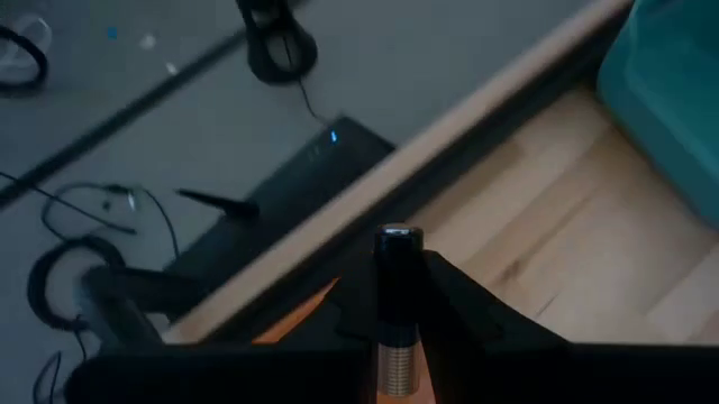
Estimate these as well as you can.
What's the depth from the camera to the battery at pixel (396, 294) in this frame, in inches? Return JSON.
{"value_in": 3.8}
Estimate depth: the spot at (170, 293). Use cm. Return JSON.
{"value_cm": 24.2}
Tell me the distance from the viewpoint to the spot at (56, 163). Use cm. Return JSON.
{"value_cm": 114.6}
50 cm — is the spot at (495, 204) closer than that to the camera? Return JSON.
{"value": true}
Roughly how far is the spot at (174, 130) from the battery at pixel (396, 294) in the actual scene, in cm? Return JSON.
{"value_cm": 124.1}
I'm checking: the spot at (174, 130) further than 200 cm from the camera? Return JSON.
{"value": false}
